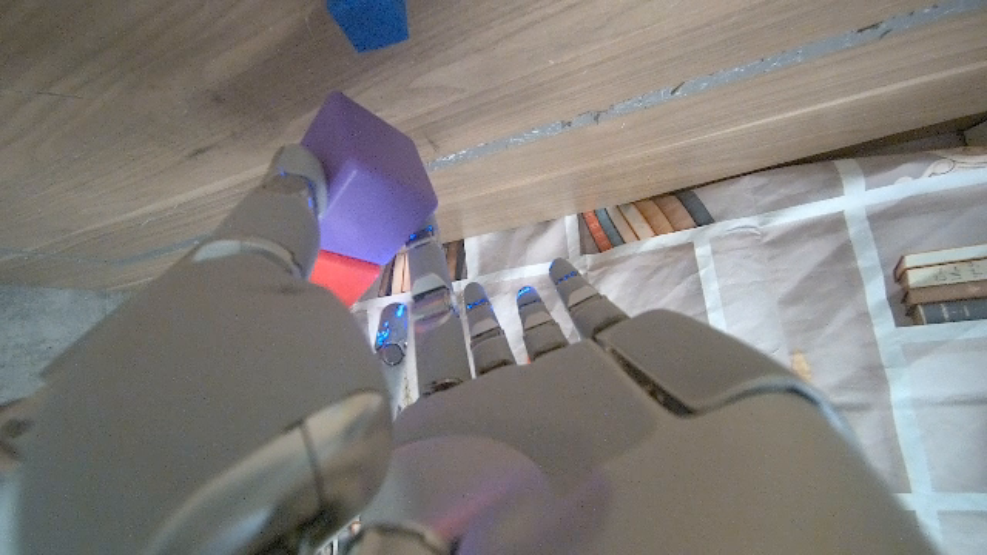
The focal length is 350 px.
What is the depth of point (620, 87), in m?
0.250
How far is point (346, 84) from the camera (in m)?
0.214
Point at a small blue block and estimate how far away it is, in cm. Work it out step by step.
Position in the image: (364, 28)
Endpoints: (340, 26), (406, 26)
Span in the image = 406 - 340 = 66 px
Physical span ≈ 2.8 cm
Depth = focal length * physical span / span in the image = 350 * 2.8 / 66 = 14.8 cm
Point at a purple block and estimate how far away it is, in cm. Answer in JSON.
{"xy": [381, 193], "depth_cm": 13.0}
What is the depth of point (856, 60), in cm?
25.4
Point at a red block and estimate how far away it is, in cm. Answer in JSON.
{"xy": [344, 275], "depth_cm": 14.7}
